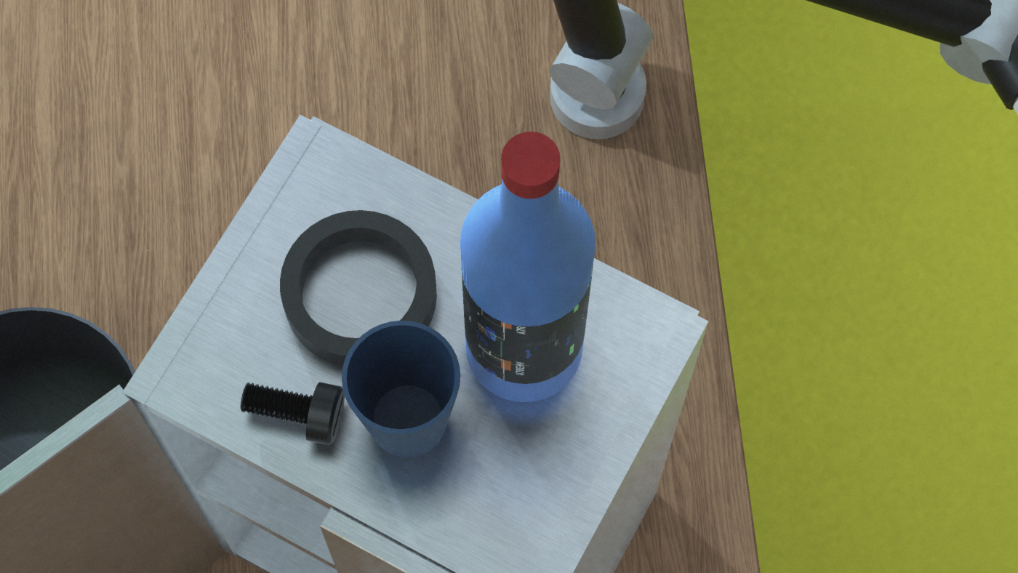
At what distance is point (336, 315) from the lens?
1.273 m

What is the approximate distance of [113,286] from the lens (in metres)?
1.769

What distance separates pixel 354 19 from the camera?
1864mm

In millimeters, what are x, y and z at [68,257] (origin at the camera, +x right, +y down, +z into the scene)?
(-403, -26, 1778)

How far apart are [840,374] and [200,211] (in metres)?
1.136

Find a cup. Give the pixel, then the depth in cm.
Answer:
[402, 385], 125.2 cm

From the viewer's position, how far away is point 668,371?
4.133 ft

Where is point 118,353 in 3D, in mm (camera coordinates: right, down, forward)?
(-330, 57, 1644)

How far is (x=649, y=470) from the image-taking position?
1456mm

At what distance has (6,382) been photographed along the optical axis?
1.733m

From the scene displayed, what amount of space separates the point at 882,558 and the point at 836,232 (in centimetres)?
46.2

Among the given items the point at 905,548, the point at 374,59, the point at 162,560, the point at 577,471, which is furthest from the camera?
the point at 905,548

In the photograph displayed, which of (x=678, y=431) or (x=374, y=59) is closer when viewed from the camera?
(x=678, y=431)

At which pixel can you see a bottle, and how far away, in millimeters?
(526, 275), 1061 millimeters

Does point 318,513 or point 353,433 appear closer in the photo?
point 353,433

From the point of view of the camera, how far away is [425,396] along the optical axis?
1.250 meters

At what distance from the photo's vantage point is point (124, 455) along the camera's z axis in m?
1.324

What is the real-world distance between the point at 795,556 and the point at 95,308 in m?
1.141

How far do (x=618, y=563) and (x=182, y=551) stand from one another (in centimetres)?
37.4
